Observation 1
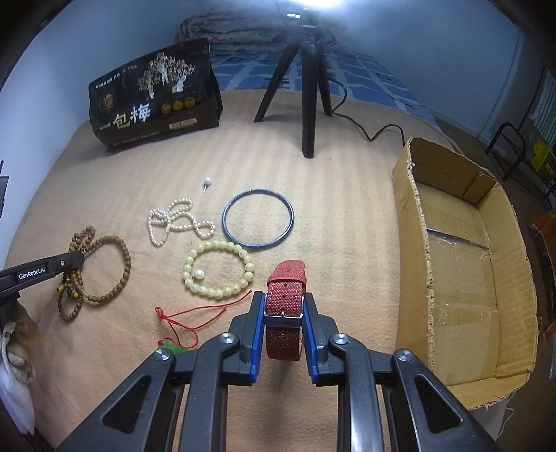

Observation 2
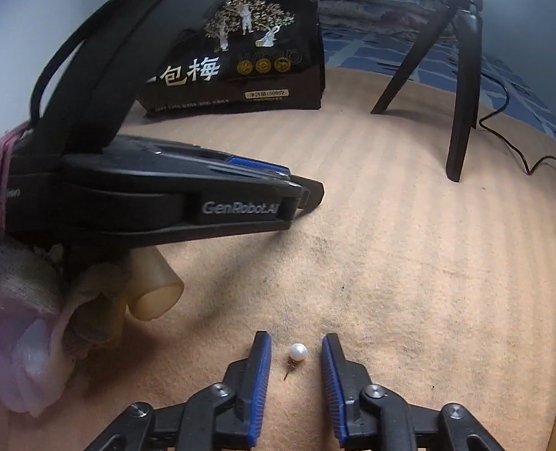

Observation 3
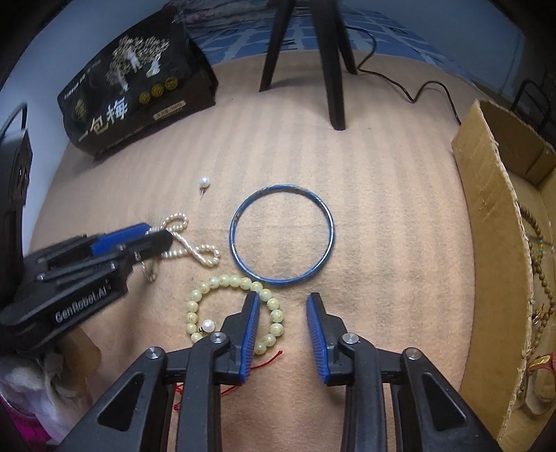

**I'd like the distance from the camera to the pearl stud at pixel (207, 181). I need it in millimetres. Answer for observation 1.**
228 millimetres.

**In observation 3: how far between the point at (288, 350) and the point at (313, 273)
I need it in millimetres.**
48 millimetres.

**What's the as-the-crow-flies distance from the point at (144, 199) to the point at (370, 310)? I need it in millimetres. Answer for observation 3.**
212 millimetres.

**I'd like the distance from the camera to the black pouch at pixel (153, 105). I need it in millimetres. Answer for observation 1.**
237 millimetres.

